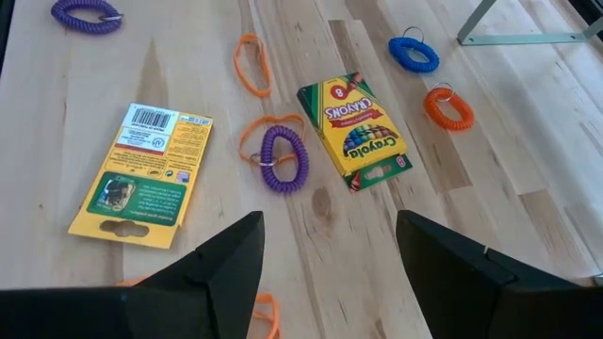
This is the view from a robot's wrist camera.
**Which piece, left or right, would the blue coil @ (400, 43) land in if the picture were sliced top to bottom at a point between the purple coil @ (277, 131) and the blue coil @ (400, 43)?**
Right.

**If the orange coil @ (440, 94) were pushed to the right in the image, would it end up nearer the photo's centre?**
No.

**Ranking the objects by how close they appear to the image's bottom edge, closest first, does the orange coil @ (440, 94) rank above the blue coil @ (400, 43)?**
Yes.

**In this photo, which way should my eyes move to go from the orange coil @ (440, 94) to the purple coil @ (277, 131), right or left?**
Left.

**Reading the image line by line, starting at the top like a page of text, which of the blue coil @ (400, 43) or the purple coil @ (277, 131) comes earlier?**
The blue coil.

